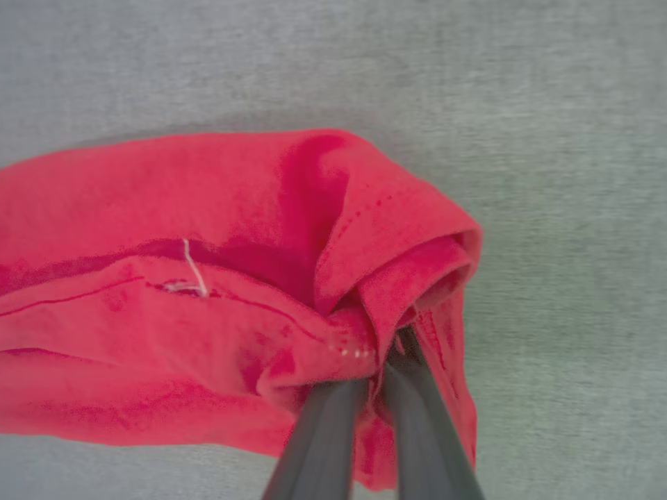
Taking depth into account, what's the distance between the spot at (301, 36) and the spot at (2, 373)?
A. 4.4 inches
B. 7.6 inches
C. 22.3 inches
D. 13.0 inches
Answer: B. 7.6 inches
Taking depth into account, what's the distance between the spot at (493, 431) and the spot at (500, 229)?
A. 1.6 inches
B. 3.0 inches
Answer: B. 3.0 inches
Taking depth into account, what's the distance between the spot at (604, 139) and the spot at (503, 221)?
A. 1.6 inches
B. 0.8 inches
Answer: A. 1.6 inches
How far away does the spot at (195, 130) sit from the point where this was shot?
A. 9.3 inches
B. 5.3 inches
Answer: B. 5.3 inches
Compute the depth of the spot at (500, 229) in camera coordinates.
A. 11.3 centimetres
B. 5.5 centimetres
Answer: A. 11.3 centimetres
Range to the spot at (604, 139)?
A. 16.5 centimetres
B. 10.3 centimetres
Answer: B. 10.3 centimetres
